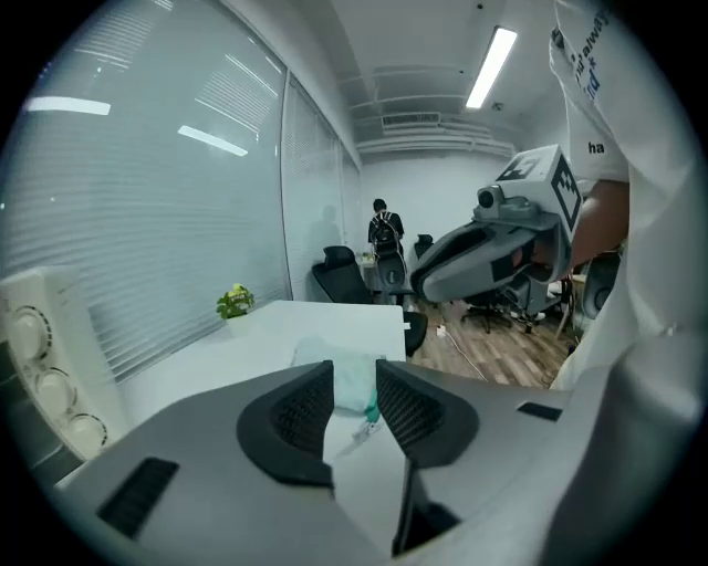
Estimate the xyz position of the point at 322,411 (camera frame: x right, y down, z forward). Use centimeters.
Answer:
(-1.8, 7.4, 7.9)

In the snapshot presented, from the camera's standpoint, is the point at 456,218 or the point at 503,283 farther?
the point at 456,218

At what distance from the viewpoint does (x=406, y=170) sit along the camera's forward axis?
8.836 ft

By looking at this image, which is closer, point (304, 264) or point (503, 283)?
point (503, 283)

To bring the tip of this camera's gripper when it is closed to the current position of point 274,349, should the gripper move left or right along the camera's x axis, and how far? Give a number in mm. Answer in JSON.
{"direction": "left", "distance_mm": 212}

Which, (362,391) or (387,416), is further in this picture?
(362,391)

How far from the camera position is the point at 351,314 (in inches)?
23.20

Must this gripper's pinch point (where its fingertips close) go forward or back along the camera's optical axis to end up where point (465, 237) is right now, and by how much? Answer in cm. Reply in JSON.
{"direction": "forward", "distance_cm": 4.0}

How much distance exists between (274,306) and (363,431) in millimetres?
626

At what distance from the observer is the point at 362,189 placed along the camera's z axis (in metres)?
2.89

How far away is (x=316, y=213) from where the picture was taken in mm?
1229

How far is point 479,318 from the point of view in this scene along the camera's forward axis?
1.98 m

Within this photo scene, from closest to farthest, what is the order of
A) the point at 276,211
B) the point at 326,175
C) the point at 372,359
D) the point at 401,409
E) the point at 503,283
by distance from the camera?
the point at 401,409 → the point at 503,283 → the point at 372,359 → the point at 276,211 → the point at 326,175

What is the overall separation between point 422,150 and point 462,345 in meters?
3.31

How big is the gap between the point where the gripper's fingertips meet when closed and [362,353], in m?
0.28

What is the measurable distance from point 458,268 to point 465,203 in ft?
11.30

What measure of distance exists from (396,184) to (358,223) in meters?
1.12

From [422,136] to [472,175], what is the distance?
4.024 ft

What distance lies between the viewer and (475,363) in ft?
4.00

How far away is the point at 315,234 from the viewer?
121.5cm

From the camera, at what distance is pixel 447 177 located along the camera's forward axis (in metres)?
2.57

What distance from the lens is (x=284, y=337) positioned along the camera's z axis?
44.4cm

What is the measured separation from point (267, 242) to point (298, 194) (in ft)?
1.45

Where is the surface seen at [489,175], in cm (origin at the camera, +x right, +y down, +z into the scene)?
(256.2, -201.8, 235.5)

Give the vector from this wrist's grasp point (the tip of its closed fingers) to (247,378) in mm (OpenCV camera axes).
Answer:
(-228, 148, 169)

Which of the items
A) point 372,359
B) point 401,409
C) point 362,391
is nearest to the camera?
point 401,409

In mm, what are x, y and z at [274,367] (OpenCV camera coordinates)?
(-174, 190, 320)
